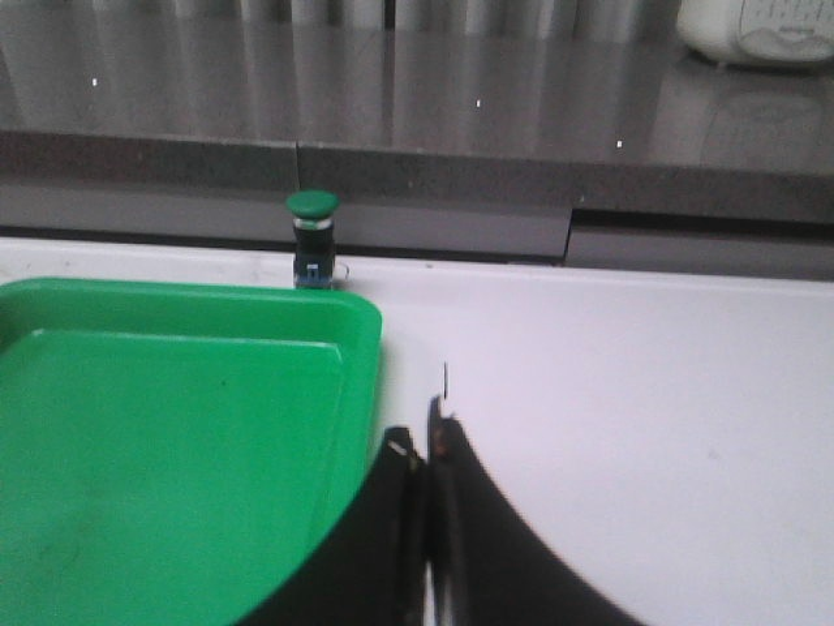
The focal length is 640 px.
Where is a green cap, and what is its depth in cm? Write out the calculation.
Location: (308, 205)
Endpoints: (287, 205), (338, 205)
Span in pixels = 338 - 287 = 51 px
Physical span ≈ 3.6 cm
Distance from the camera = focal length · physical span / span in pixels = 640 · 3.6 / 51 = 45.2 cm
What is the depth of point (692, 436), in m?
0.374
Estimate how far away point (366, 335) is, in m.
0.401
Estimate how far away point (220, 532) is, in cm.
30.0
